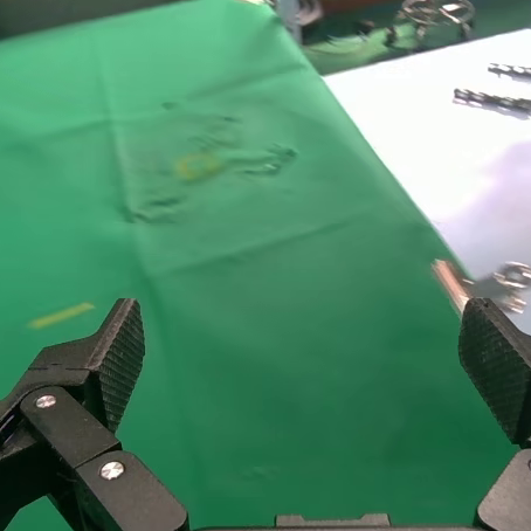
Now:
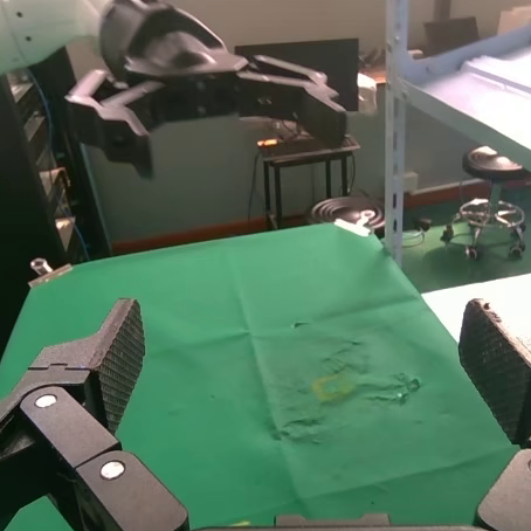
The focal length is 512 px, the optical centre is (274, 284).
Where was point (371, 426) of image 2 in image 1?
[235, 199]
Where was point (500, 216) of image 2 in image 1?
[448, 13]
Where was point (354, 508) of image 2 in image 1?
[206, 279]
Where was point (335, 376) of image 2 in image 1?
[202, 153]
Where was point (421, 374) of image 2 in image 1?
[298, 144]
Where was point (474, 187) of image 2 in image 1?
out of view
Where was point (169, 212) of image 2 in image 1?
hidden
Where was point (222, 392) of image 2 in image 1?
[75, 181]
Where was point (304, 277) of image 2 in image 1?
[181, 55]
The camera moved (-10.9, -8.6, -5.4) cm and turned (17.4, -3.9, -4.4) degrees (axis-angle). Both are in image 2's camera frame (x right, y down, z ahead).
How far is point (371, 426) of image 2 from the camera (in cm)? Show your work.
In image 1: (235, 199)
Lens distortion: small
Corrected for the turn = (235, 199) rotated by (-17.4, 3.9, 4.4) degrees = (271, 354)
Parallax in x = 271 − 371 = -100 px
Pixels from centre = 271 − 274 = -3 px
Depth = (focal length × move right − pixels from centre × move ahead) / parallax = (512 × (-10.9) − (-3) × (-5.4)) / (-100) = (-5580.8 − 16.2) / (-100) = -5597 / (-100) = 56.0 cm
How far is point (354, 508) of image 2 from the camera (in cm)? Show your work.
In image 1: (206, 279)
Lens distortion: small
Corrected for the turn = (206, 279) rotated by (-17.4, 3.9, 4.4) degrees = (234, 434)
Parallax in x = 234 − 354 = -120 px
Pixels from centre = 234 − 274 = -40 px
Depth = (focal length × move right − pixels from centre × move ahead) / parallax = (512 × (-10.9) − (-40) × (-5.4)) / (-120) = (-5580.8 − 216) / (-120) = -5796.8 / (-120) = 48.3 cm
